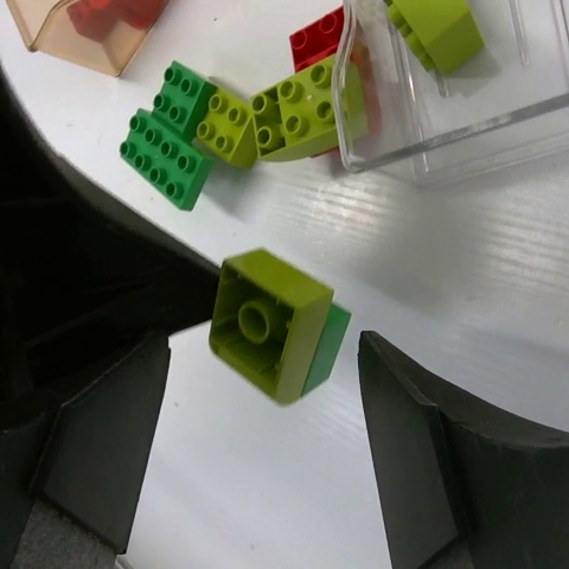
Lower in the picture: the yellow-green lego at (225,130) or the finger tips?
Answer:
The finger tips are lower in the picture.
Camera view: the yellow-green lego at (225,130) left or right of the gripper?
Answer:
Confirmed: left.
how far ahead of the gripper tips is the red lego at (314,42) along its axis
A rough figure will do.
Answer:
The red lego at (314,42): 15 centimetres.
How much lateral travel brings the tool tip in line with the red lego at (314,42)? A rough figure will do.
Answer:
Something like 2 centimetres to the right.
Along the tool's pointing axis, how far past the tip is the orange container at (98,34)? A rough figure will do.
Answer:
Roughly 23 centimetres.
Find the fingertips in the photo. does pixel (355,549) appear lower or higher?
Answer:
In the photo, pixel (355,549) appears lower than the fingertips.
